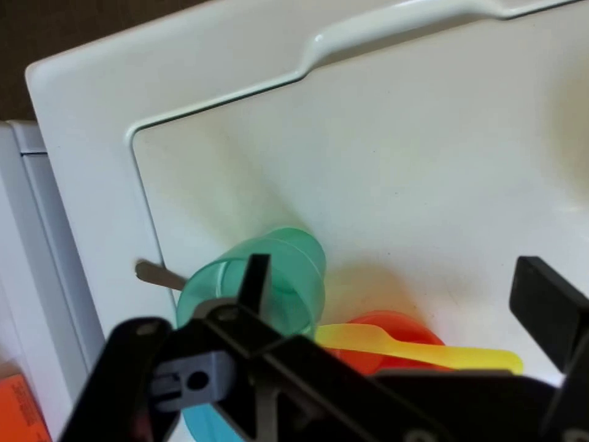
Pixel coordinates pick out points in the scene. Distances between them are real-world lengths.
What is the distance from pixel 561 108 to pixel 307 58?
20.1cm

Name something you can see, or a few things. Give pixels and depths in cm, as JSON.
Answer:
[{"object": "orange bowl", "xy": [394, 331], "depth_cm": 35.7}, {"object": "green cup", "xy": [302, 258], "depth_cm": 31.6}]

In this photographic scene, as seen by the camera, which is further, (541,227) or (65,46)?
(65,46)

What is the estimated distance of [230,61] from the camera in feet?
1.28

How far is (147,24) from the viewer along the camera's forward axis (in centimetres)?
40.2

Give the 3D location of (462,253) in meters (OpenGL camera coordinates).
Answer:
(0.140, -0.027, -0.372)

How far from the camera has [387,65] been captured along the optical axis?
36.2 cm

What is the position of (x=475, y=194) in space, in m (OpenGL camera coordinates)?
(0.146, 0.022, -0.361)

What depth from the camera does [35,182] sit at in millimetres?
499

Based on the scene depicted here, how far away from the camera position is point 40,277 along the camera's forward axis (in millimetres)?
476

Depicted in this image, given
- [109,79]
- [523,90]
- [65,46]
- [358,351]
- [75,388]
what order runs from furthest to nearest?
[65,46]
[75,388]
[109,79]
[358,351]
[523,90]

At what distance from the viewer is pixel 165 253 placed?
433 millimetres

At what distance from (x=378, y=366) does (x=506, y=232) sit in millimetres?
152

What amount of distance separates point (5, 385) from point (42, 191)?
205 mm

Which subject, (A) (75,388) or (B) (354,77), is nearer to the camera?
(B) (354,77)

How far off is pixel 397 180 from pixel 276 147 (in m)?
0.11

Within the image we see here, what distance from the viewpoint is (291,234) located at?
383mm

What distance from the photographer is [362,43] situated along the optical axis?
14.58 inches
